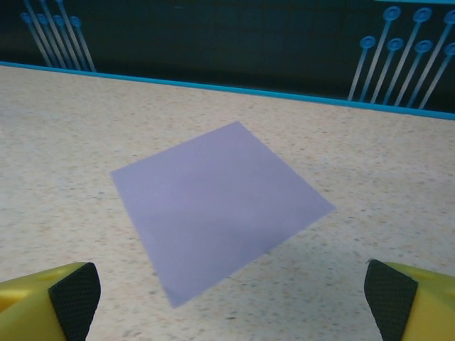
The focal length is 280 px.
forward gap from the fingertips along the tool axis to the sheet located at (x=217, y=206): 19.9 cm
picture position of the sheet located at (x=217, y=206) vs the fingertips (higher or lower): higher
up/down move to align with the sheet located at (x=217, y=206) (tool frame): 10.1 cm down
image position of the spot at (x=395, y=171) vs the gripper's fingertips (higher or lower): higher
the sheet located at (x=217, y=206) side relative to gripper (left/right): left
